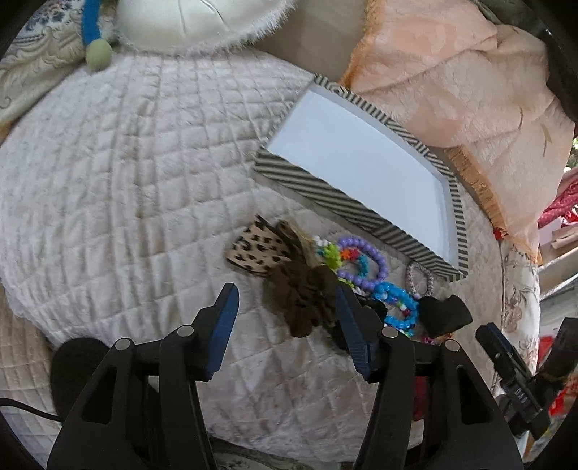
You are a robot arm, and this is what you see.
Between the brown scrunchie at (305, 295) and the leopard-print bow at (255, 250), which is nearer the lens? the brown scrunchie
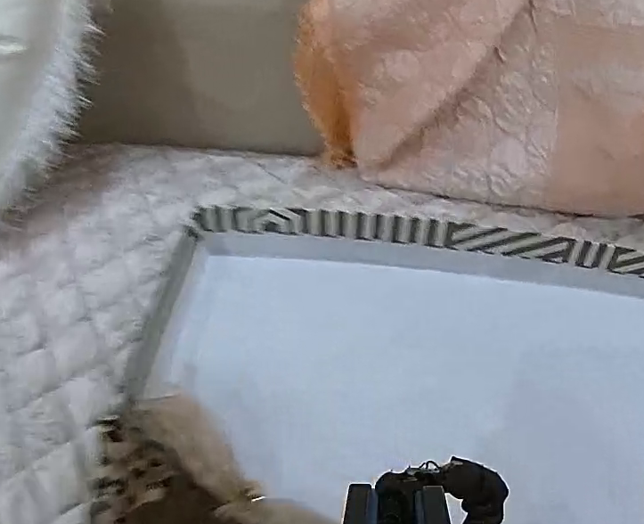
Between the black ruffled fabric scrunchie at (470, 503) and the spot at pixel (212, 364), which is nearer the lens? the black ruffled fabric scrunchie at (470, 503)
